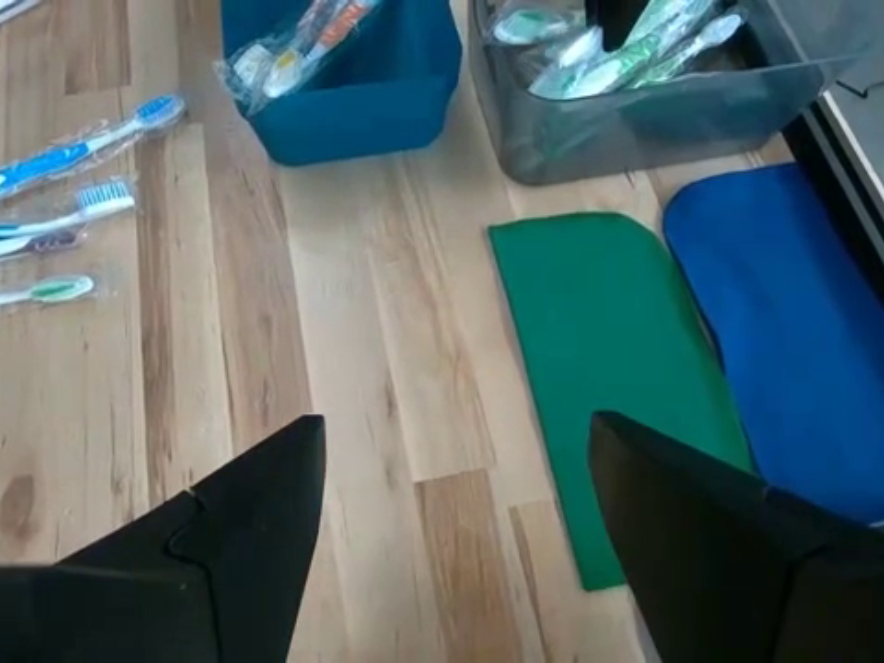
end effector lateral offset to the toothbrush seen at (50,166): Left by 23.1cm.
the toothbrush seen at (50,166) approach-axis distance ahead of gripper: 27.6cm.
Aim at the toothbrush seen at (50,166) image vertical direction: Up.
